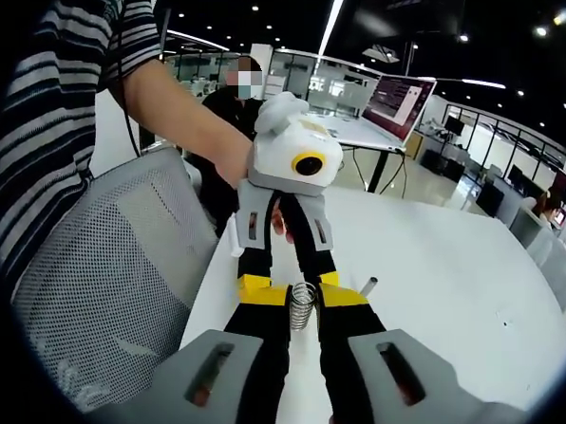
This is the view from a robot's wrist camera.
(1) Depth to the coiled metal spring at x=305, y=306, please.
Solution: around 11.5 centimetres
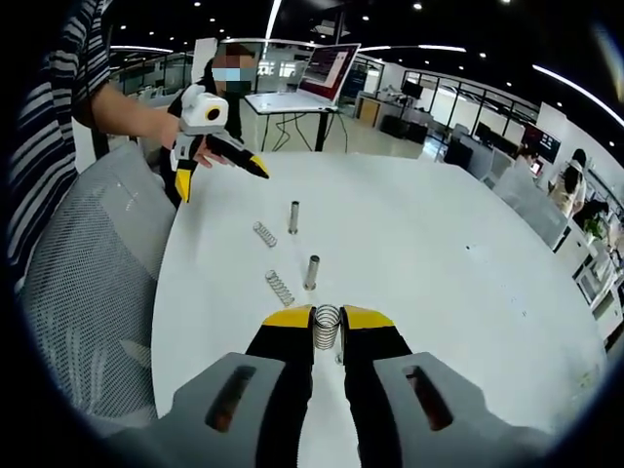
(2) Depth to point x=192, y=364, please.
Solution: around 15.3 centimetres
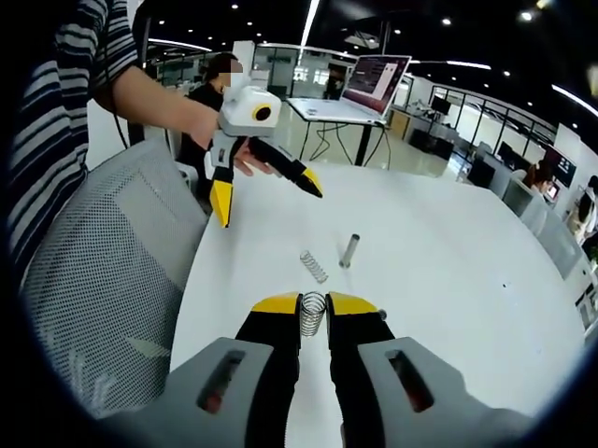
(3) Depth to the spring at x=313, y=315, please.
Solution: around 11.6 centimetres
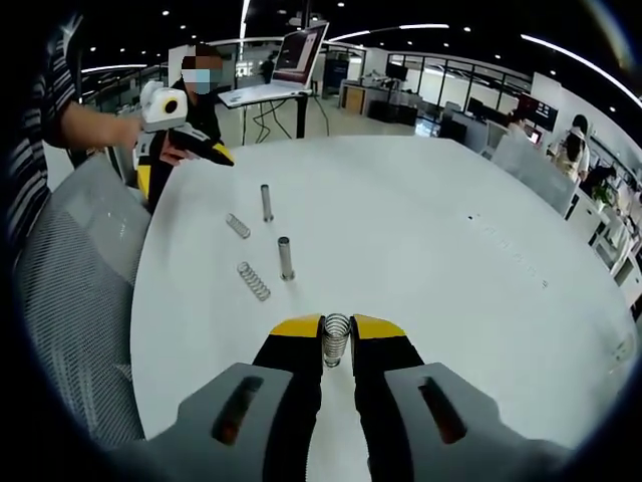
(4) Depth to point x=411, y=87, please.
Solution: around 432.5 centimetres
